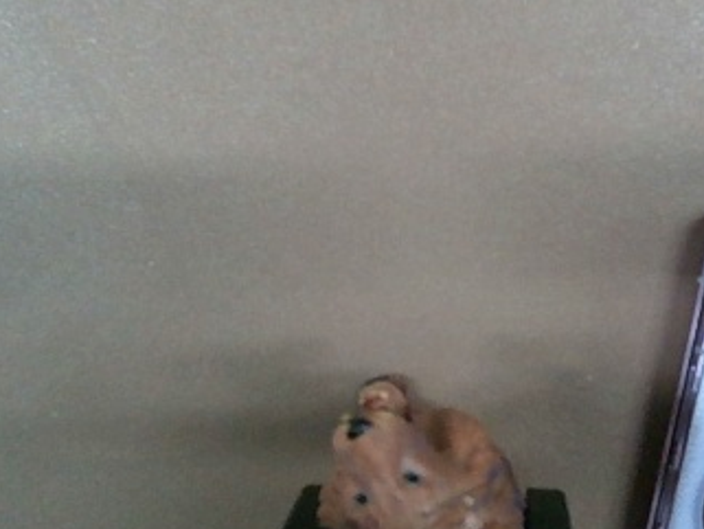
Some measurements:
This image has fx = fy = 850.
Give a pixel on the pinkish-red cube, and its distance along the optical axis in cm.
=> I don't see the pinkish-red cube anywhere in the frame.
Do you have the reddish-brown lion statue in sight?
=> yes
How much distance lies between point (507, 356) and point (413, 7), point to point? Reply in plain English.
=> That's roughly 8 cm.
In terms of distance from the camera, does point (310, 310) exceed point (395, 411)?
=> yes
